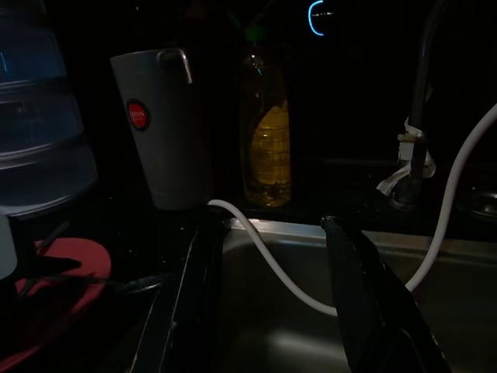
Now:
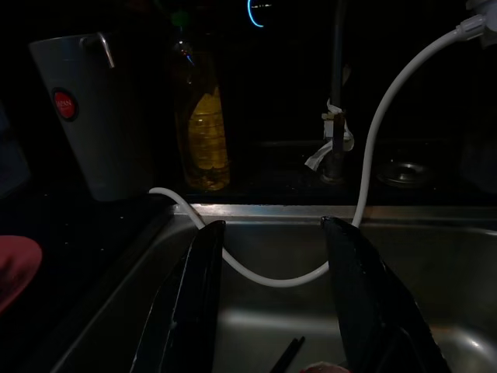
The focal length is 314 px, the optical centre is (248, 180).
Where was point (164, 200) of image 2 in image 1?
[222, 213]
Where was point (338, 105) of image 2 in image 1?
[418, 126]
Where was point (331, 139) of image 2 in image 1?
[407, 163]
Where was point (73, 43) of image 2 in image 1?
[151, 57]
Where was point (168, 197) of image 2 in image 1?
[227, 210]
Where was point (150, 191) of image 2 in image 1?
[209, 203]
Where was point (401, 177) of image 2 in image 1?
[487, 209]
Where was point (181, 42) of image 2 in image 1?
[253, 56]
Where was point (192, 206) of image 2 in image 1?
[251, 221]
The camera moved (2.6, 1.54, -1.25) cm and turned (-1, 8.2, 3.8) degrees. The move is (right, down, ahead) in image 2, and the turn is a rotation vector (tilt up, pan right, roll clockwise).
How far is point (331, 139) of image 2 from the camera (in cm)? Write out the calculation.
In image 1: (407, 163)
Lens distortion: small
With the camera's turn undone = (407, 163) rotated by (1, -8.2, -3.8) degrees = (353, 150)
Parallax in x = 353 - 331 = 22 px
Pixels from centre = 353 - 248 = 105 px
Depth = (focal length × move right - pixels from centre × move ahead) / parallax = (314 × 2.6 - 105 × (-1.25)) / 22 = (816.4 - (-131.25)) / 22 = 947.65 / 22 = 43.1 cm
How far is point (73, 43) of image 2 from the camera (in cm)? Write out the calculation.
In image 1: (151, 57)
Lens distortion: small
With the camera's turn undone = (151, 57) rotated by (1, -8.2, -3.8) degrees = (89, 52)
Parallax in x = 89 - 73 = 16 px
Pixels from centre = 89 - 248 = -159 px
Depth = (focal length × move right - pixels from centre × move ahead) / parallax = (314 × 2.6 - (-159) × (-1.25)) / 16 = (816.4 - 198.75) / 16 = 617.65 / 16 = 38.6 cm
